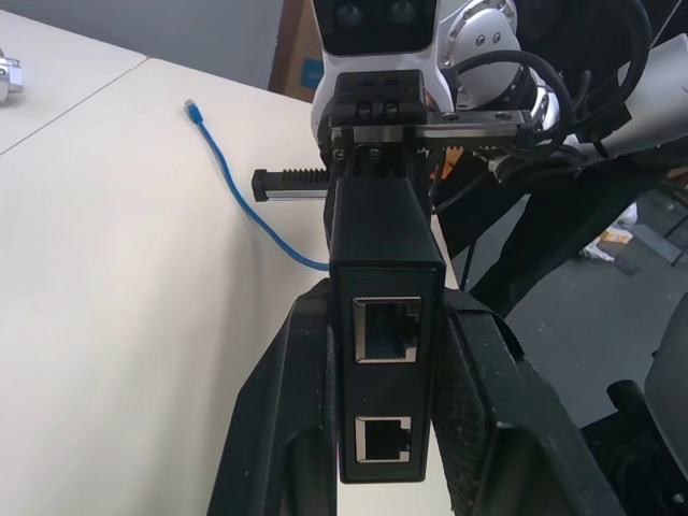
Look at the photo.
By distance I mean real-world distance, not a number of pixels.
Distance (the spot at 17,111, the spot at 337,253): 439 mm
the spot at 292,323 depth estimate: 76 mm
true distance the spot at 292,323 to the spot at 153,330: 205 mm
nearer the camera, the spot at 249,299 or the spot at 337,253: The spot at 337,253
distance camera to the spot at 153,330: 250 mm
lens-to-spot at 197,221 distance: 336 mm
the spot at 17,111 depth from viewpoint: 377 mm
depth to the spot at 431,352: 77 mm
